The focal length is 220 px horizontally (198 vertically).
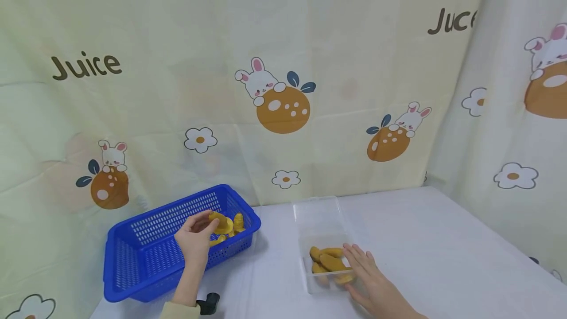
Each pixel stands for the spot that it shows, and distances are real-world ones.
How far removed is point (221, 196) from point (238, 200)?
0.11 m

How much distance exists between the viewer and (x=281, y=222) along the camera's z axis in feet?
2.24

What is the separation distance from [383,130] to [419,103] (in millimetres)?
112

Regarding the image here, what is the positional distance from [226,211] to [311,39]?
617 millimetres

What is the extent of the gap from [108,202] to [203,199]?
0.820ft

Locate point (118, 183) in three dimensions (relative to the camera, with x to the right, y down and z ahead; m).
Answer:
(-0.440, 0.074, 0.617)

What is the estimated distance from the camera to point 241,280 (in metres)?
0.52

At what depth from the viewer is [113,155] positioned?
2.014 feet

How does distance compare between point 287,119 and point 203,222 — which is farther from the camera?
point 287,119

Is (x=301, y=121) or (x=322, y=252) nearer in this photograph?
(x=322, y=252)

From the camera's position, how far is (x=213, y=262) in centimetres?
53.9

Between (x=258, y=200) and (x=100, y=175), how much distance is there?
45.0 cm

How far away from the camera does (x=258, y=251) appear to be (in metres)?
0.59

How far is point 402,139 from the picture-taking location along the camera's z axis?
0.64 metres

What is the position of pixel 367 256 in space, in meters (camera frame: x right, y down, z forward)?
(0.195, 0.224, 0.454)

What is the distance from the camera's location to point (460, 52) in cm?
54.9

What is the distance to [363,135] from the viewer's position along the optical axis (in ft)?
2.02

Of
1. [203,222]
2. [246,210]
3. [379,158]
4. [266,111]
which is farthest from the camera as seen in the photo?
[379,158]

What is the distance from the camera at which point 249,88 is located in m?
0.51

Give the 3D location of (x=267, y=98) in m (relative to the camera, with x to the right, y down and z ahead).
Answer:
(-0.017, -0.165, 0.524)

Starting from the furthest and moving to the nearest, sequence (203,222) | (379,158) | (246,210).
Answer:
(379,158) > (246,210) > (203,222)

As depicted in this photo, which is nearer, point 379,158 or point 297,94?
point 297,94

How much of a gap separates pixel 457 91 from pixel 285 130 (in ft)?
1.81
